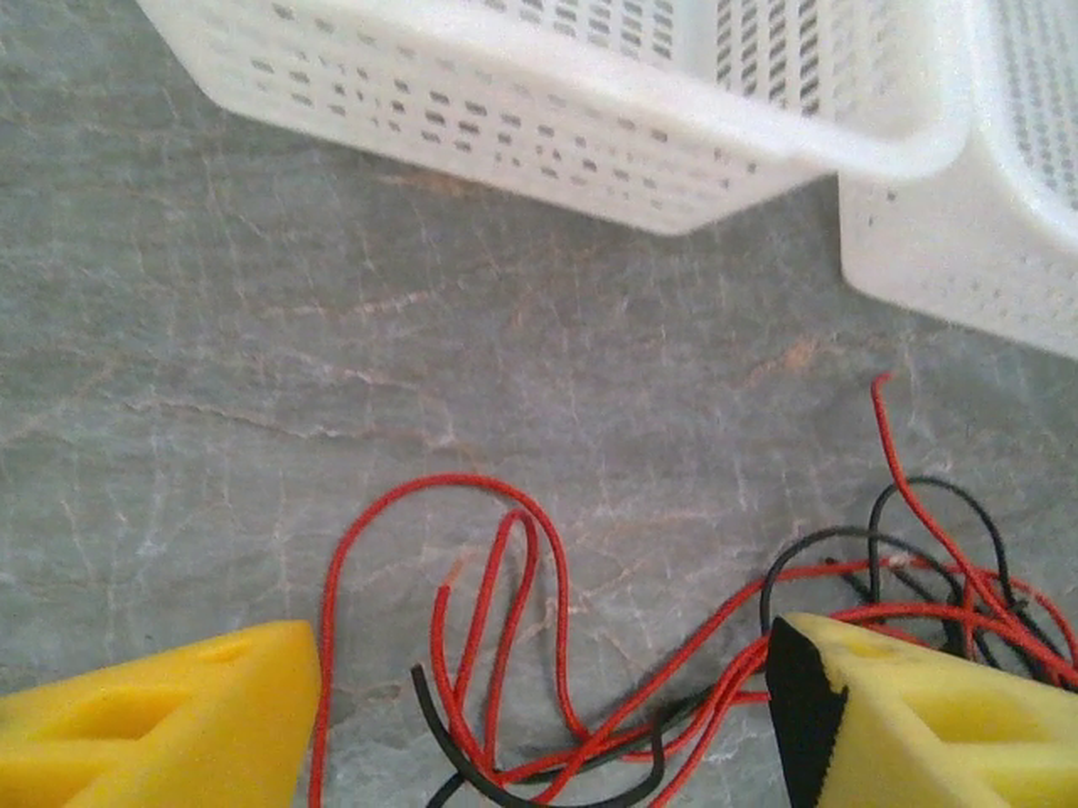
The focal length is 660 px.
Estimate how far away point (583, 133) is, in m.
0.194
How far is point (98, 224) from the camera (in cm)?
21.2
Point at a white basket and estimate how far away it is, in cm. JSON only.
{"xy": [657, 116], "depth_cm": 15.8}
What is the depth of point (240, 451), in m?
0.205
